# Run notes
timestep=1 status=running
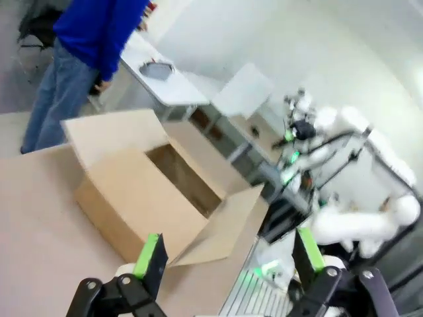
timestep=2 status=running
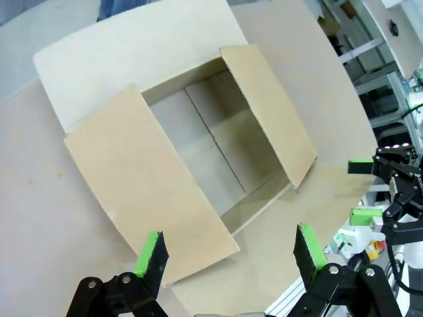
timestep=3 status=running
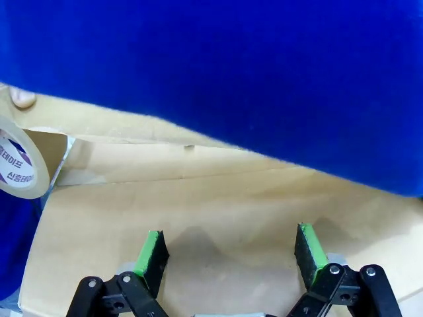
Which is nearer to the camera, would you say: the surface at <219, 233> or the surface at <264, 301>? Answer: The surface at <264, 301>.
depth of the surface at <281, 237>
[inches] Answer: 5.6 in.
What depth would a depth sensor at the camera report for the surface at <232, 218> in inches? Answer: 6.1 in.
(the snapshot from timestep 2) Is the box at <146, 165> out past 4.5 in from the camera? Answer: Yes.
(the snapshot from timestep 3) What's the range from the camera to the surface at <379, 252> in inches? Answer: 4.7 in.
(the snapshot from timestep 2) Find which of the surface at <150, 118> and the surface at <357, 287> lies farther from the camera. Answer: The surface at <150, 118>.
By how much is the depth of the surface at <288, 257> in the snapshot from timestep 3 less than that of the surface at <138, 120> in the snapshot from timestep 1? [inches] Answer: 20.9 in.
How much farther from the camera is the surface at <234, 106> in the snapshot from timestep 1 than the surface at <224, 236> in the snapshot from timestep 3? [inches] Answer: 87.0 in.
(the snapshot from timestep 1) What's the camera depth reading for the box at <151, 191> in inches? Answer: 18.7 in.
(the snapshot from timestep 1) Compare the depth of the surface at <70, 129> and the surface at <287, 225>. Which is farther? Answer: The surface at <287, 225>.
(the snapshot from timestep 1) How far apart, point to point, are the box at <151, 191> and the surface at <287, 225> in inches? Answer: 70.4 in.
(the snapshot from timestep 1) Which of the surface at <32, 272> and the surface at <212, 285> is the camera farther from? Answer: The surface at <212, 285>.
